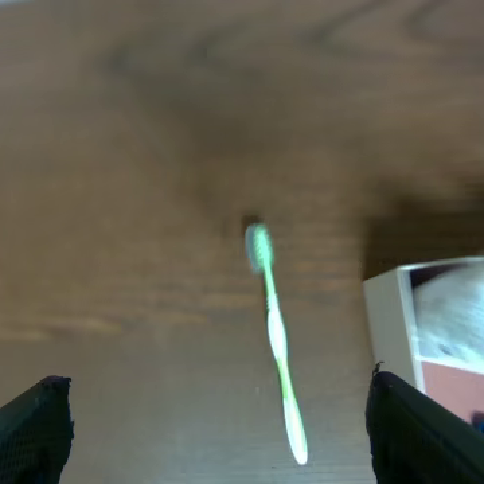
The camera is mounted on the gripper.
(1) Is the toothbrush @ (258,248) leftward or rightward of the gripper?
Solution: right
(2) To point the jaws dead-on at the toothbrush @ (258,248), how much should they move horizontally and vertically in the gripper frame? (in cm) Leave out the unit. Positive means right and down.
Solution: 4.1, 9.7
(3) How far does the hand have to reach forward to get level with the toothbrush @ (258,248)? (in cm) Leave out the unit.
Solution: 26.5
